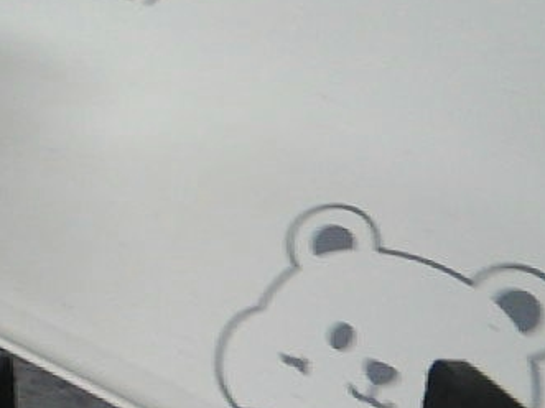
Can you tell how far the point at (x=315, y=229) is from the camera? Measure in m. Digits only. 0.315
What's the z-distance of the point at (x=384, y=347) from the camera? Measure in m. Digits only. 0.286
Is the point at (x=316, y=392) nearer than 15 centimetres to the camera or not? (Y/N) N
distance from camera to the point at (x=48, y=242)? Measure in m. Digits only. 0.329
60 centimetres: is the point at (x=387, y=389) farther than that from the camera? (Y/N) N
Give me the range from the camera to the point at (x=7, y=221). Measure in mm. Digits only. 337
